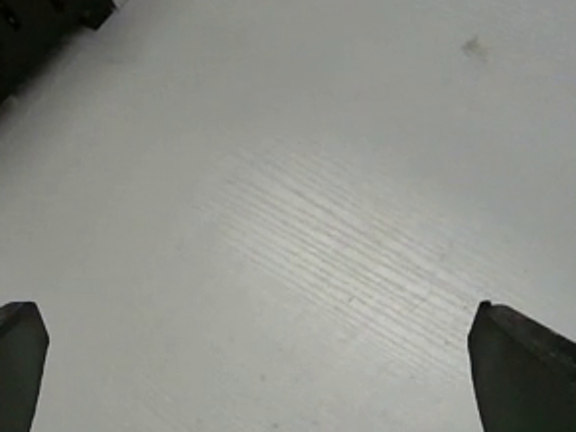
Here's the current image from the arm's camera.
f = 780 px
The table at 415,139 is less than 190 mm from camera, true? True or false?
false
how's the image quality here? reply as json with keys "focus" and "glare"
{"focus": "a bit soft", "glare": "a bright patch near the middle of the surface"}
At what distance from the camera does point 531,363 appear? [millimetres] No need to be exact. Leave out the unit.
116
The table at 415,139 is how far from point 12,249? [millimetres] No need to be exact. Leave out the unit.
248
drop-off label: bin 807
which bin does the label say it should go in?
it should go in bin 807.
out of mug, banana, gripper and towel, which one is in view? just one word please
gripper
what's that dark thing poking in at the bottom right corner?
it looks like one of the gripper's dark fingers.
